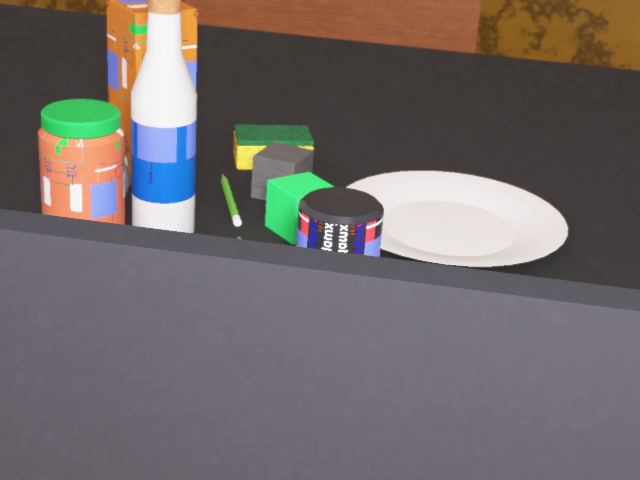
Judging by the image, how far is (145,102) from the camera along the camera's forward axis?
97.1 cm

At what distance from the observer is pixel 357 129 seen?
1.358m

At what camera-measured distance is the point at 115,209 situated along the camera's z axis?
3.167 ft

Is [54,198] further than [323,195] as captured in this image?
Yes

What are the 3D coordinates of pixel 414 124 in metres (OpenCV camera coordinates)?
(0.121, -0.148, 1.390)

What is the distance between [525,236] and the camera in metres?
1.077

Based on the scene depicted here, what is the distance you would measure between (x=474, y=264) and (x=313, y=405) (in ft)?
1.726

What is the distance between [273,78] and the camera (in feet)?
5.027

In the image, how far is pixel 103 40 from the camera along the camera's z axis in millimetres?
1653

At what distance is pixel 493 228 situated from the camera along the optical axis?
1.098m

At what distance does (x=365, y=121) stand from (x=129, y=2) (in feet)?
1.296

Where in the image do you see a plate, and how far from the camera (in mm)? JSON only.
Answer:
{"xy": [463, 219], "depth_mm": 1114}

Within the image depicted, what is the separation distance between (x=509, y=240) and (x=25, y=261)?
67.7 centimetres

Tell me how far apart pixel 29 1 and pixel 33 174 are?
2901 mm

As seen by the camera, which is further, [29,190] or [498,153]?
[498,153]

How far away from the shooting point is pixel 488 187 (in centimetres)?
117.0

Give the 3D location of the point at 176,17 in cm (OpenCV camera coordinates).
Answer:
(-12.7, -19.7, 95.7)

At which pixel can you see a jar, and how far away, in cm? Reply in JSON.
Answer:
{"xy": [82, 161], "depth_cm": 92.7}

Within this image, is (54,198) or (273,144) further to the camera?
(273,144)
